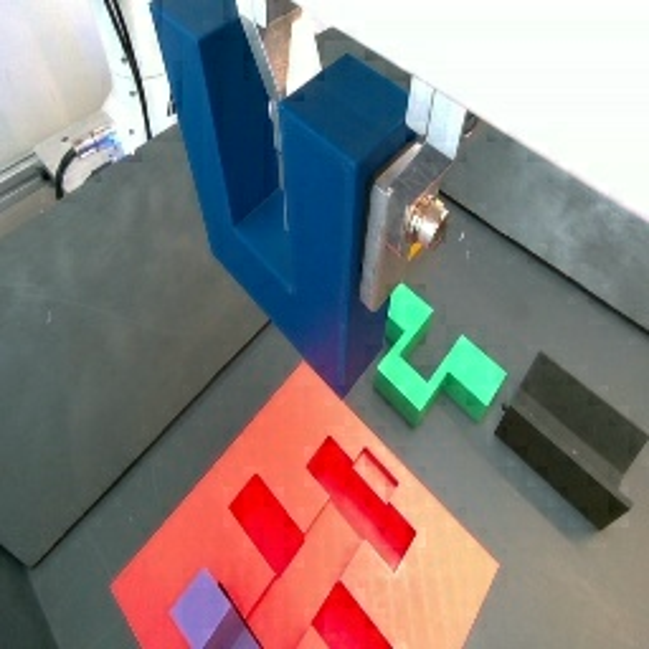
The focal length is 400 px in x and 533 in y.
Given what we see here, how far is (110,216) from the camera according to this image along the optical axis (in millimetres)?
411

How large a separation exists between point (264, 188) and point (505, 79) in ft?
0.47

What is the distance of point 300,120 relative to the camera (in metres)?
0.12

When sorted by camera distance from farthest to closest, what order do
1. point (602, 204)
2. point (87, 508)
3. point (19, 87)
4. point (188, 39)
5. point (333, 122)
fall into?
point (19, 87) → point (602, 204) → point (87, 508) → point (188, 39) → point (333, 122)

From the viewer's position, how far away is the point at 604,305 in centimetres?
53.3

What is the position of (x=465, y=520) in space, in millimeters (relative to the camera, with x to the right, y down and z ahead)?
(150, 147, 399)

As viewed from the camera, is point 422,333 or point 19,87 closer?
point 422,333

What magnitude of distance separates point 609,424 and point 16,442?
1.943ft

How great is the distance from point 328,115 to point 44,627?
41.8cm

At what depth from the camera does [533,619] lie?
35.8 cm

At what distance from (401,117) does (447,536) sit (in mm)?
300

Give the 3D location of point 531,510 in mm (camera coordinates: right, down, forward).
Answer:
(220, 141, 404)

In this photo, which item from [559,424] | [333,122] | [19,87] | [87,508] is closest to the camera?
[333,122]

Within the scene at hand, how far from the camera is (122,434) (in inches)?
16.33

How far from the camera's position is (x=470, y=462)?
42.8cm

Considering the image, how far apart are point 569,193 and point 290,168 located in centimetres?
56.0

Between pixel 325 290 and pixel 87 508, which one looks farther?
pixel 87 508

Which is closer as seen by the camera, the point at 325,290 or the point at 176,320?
the point at 325,290

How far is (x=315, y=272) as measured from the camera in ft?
0.50

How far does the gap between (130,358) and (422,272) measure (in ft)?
1.26

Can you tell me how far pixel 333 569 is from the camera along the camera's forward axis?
33.7cm

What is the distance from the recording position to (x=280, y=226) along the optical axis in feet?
0.64

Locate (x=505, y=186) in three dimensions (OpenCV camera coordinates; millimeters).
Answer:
(282, -158, 588)
